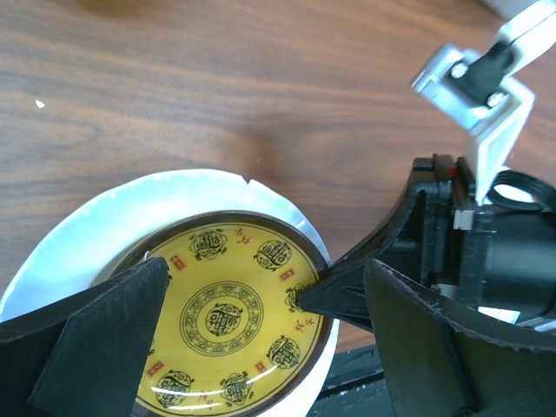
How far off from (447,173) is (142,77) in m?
0.196

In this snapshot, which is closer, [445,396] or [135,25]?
[445,396]

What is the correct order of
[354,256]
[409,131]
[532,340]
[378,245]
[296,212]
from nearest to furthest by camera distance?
[532,340], [378,245], [354,256], [296,212], [409,131]

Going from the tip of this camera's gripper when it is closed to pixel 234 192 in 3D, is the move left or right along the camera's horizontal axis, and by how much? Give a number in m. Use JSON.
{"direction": "left", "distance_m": 0.023}

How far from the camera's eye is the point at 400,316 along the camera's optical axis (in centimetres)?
10.4

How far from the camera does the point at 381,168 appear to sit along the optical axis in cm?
32.8

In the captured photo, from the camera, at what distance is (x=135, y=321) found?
11.6 centimetres

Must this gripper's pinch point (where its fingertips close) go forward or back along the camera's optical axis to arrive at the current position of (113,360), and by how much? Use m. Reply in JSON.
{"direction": "back", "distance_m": 0.048}

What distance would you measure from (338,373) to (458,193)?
0.227 metres

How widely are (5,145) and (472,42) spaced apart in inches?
17.95

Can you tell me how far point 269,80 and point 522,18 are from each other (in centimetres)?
17.4

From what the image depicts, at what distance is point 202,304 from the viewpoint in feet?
0.708

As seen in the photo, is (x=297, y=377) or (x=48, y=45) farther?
(x=297, y=377)

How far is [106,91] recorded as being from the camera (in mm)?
211

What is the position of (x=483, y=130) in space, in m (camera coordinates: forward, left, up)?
(0.148, -0.088, 0.036)

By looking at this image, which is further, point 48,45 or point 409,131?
point 409,131

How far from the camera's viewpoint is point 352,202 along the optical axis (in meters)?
0.312

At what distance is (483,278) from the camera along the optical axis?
15.3 cm

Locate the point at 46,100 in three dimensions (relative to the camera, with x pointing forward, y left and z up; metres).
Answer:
(0.196, 0.139, 0.065)

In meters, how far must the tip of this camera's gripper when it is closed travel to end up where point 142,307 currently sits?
0.052

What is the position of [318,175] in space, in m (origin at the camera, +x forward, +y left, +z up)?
(0.292, -0.030, 0.031)

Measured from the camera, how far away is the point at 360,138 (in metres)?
0.314

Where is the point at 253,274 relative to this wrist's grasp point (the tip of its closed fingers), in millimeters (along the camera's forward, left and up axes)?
(74, 12, -17)

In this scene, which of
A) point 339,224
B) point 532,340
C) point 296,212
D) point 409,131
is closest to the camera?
point 532,340

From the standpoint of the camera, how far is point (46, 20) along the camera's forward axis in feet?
0.639

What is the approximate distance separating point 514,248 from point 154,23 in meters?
0.250
